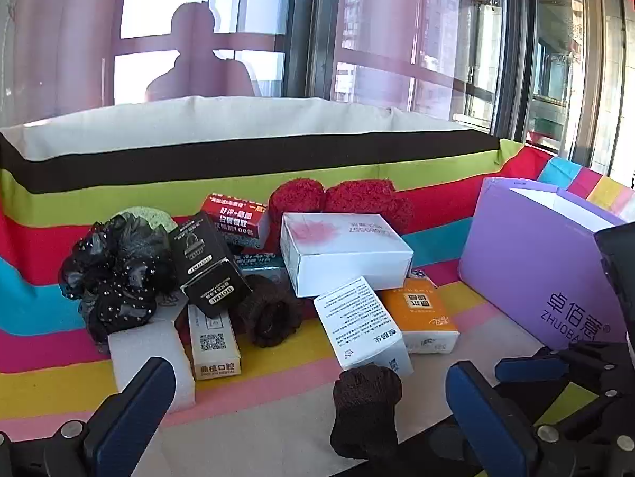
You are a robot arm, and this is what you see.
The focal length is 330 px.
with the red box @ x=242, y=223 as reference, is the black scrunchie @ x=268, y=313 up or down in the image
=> Down
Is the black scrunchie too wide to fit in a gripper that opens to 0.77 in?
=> Yep
